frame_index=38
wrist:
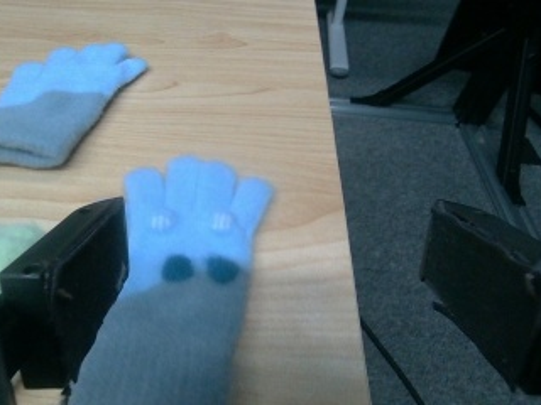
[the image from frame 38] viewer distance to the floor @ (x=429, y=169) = 1.10m
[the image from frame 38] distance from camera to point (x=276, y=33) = 0.31m
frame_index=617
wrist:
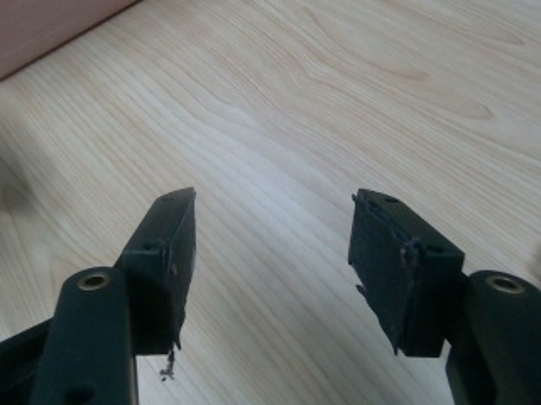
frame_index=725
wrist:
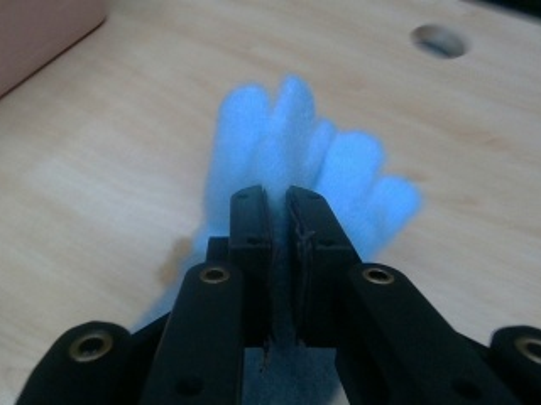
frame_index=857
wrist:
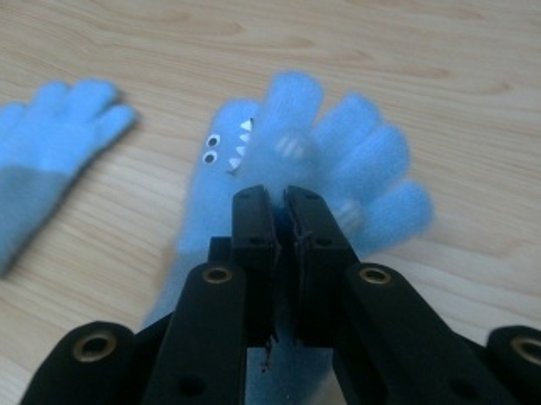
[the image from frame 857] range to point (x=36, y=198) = 0.18m
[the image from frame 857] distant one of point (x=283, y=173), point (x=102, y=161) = point (x=102, y=161)
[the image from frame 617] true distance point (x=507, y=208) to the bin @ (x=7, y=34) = 0.30m
